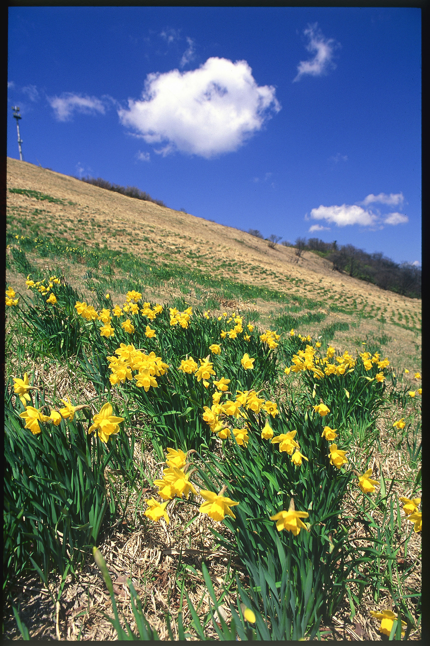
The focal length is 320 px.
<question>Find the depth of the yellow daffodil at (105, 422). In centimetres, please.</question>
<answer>It's about 76.8 centimetres away.</answer>
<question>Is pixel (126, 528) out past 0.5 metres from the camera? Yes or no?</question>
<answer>Yes</answer>
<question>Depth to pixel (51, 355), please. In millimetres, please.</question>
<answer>998 millimetres, roughly.</answer>
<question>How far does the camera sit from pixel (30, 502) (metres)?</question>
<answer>0.750 metres or so.</answer>
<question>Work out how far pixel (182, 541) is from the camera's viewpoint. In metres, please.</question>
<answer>Pixel (182, 541) sits about 0.803 metres away.</answer>
